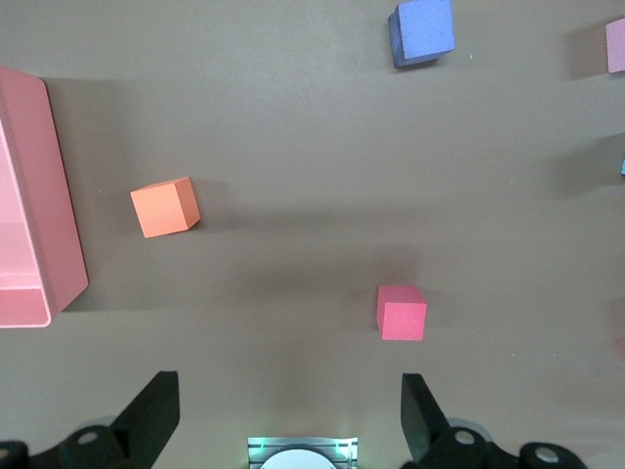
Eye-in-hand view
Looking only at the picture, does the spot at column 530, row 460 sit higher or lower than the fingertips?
Lower
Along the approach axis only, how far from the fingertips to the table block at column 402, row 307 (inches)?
14.1 inches
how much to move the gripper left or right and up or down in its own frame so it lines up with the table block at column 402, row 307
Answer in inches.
Right 5.2 inches, then down 2.6 inches
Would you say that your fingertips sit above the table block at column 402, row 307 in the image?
No
